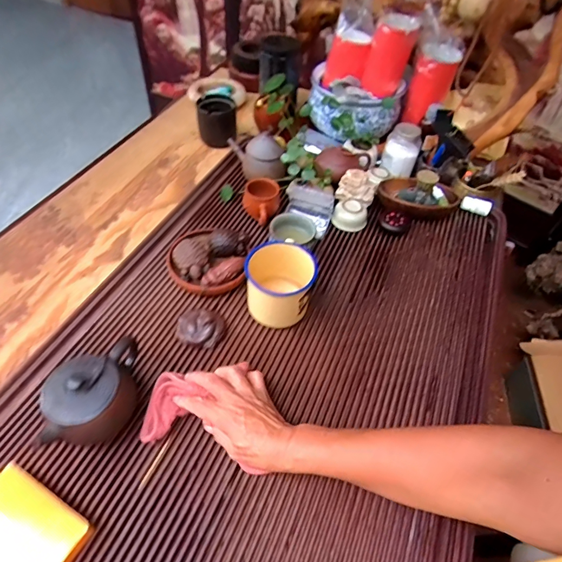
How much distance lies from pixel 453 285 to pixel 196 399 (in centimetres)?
45.7

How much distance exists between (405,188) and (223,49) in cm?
141.0

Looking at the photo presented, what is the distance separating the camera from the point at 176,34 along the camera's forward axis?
184.8 centimetres

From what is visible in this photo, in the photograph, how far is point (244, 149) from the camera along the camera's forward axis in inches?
30.94

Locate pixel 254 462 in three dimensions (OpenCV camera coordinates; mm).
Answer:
(-28, 192, 431)

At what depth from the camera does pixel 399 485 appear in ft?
1.217

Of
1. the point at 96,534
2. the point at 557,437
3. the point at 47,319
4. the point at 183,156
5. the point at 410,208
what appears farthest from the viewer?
the point at 183,156

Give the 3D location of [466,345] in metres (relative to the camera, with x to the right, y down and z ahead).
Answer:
(0.276, 0.096, 0.602)

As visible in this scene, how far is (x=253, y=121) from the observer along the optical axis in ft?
3.352

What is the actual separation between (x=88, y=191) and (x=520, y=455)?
84.0 cm

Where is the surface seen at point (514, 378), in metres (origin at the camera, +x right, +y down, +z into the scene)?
(0.825, 0.346, 1.438)

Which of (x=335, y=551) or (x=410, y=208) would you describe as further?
(x=410, y=208)

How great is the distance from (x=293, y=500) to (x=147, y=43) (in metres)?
2.112

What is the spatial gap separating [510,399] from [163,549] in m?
1.362

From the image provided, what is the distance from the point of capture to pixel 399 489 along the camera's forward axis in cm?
37.1

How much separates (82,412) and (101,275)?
0.301 meters

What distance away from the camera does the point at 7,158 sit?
212.6 cm

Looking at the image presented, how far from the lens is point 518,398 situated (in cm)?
141.7

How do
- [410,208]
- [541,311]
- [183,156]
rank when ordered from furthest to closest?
[541,311] → [183,156] → [410,208]

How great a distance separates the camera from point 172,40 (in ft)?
6.127

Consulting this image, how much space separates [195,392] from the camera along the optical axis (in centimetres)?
47.4

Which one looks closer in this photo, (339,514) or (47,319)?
(339,514)

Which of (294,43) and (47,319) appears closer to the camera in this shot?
(47,319)
